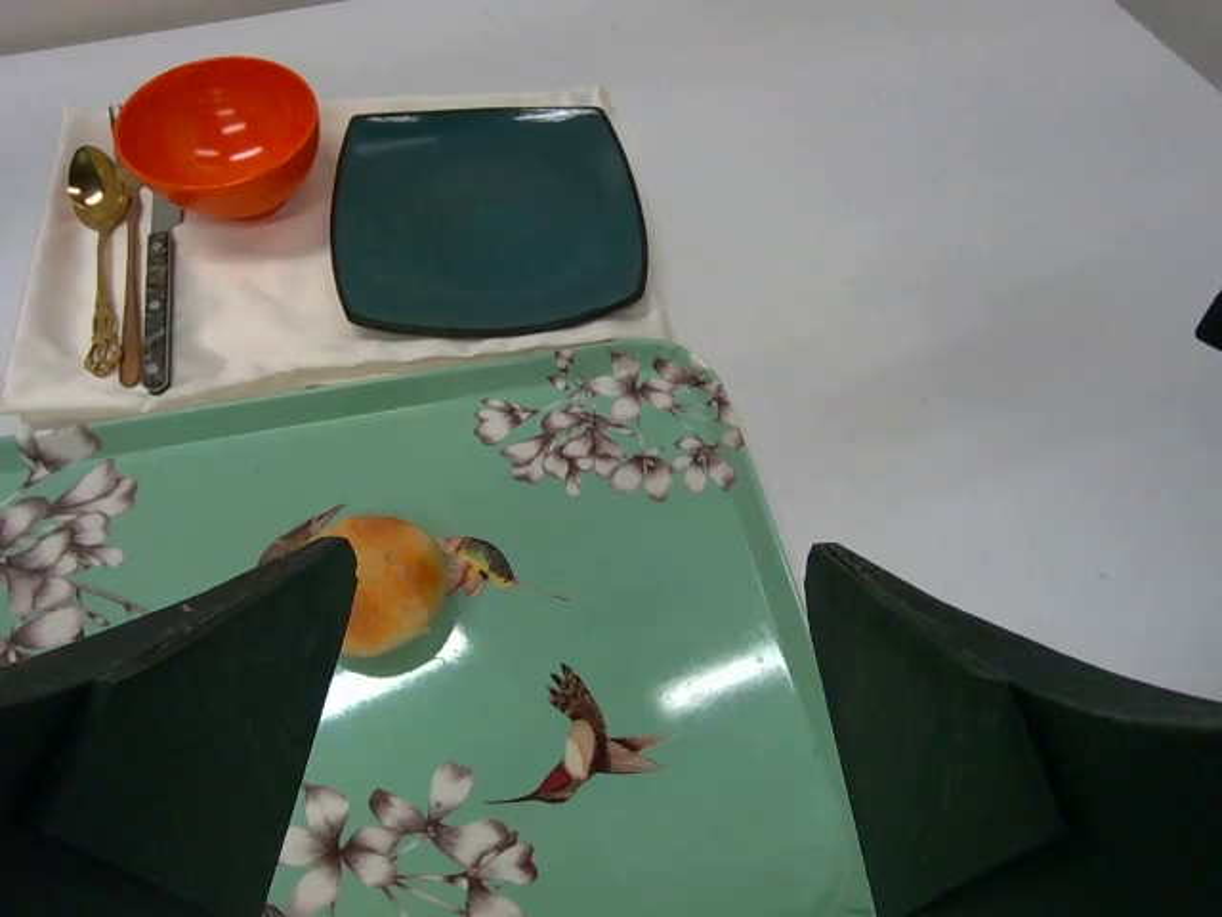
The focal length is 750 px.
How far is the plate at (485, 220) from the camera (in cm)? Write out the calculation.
True size: about 18.5 cm
Opposite edges: (332, 226), (641, 218)
Size in the image = sqrt((641 - 332)^2 + (226 - 218)^2) = 309 px
Distance from the camera = focal length * true size / size in the image = 750 * 18.5 / 309 = 44.9 cm
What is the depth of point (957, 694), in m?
0.08
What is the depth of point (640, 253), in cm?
44.1
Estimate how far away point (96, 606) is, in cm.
34.5
